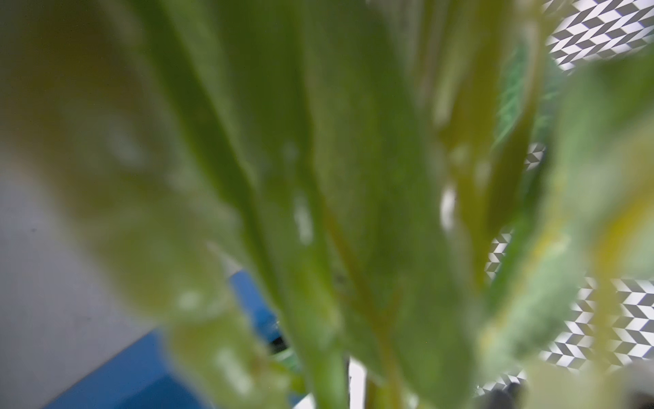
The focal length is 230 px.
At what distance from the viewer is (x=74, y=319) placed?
0.284 ft

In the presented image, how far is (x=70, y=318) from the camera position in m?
0.09
